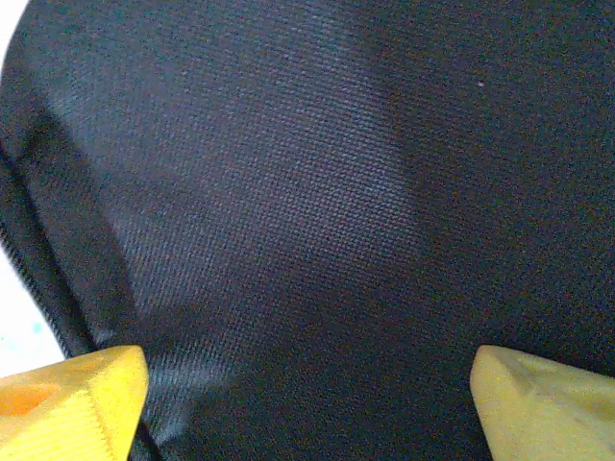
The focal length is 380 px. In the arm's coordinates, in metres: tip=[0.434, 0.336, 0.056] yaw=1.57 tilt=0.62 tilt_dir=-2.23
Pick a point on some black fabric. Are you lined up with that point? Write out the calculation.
Black fabric: pixel (310, 201)
Spot straight below the gripper: (322, 356)
Error right in the picture ~ -0.003 m
Error up in the picture ~ 0.041 m
Picture right, in the arm's axes = (cos(yaw), sin(yaw)) = (cos(1.57), sin(1.57)) = (0.001, 1.000)
Picture up, in the arm's axes = (-sin(yaw), cos(yaw)) = (-1.000, 0.001)
Move = error right * picture right + error up * picture up = -0.003 * (0.001, 1.000) + 0.041 * (-1.000, 0.001) = (-0.041, -0.003) m
New position = tip + move = (0.434, 0.336) + (-0.041, -0.003) = (0.393, 0.333) m
Distance to move = sqrt((-0.041)**2 + (-0.003)**2) = 0.041 m
Lined up (within 0.02 m)? 0.041 >= 0.02, so no
